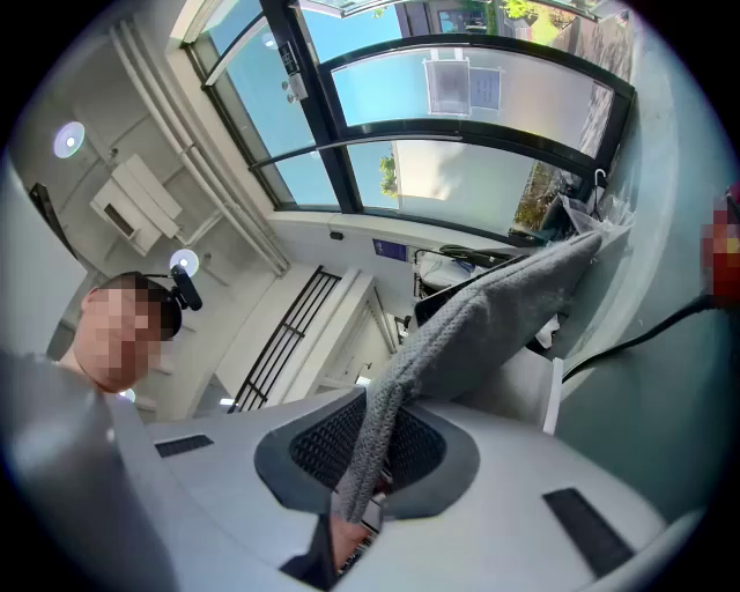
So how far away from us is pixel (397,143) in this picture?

Pixel (397,143) sits about 1.28m away.

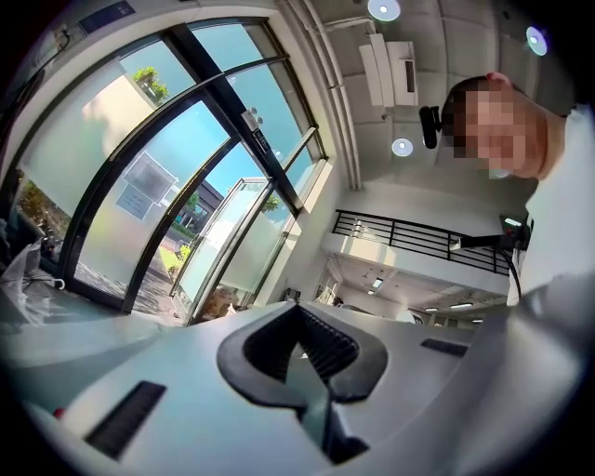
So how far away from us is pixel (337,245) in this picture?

Pixel (337,245) sits about 3.51m away.

